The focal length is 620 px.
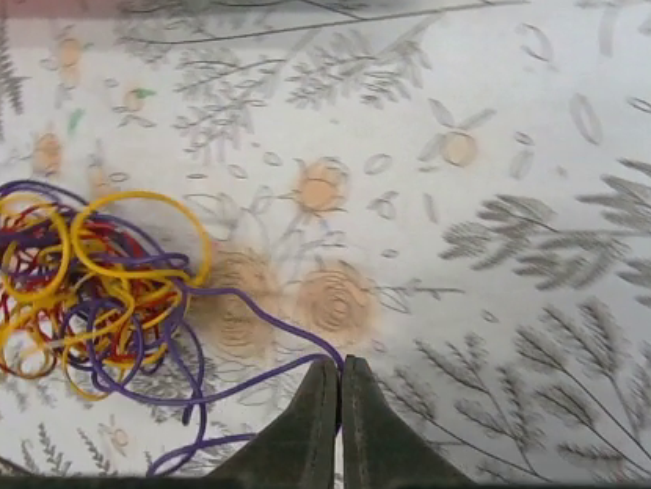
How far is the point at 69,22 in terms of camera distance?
0.849 feet

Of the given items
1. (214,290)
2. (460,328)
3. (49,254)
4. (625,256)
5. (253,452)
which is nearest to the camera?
(253,452)

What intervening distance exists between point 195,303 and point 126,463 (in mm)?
85

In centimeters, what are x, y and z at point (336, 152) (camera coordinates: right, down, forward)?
(0.4, -2.9, 19.7)

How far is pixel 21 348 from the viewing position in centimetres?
29.3

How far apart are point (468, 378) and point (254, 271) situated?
83mm

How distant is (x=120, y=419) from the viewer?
0.853 ft

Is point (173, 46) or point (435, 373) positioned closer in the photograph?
point (435, 373)

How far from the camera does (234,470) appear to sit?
3.11 inches

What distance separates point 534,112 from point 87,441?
0.758ft

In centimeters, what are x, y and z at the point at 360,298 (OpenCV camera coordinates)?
(1.1, 1.7, 19.5)

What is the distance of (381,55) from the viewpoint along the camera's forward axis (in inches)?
7.37

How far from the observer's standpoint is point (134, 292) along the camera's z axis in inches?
7.76

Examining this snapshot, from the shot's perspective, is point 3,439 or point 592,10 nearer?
point 592,10

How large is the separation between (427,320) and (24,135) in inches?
7.97

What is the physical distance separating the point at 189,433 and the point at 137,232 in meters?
0.081

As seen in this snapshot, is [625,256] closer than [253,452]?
No

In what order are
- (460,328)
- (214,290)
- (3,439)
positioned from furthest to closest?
1. (3,439)
2. (214,290)
3. (460,328)

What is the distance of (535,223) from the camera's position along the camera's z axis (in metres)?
0.166

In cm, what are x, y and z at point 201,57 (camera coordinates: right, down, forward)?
(-4.3, -6.5, 22.4)

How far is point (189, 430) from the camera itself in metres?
0.239

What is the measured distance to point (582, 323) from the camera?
16.0 centimetres
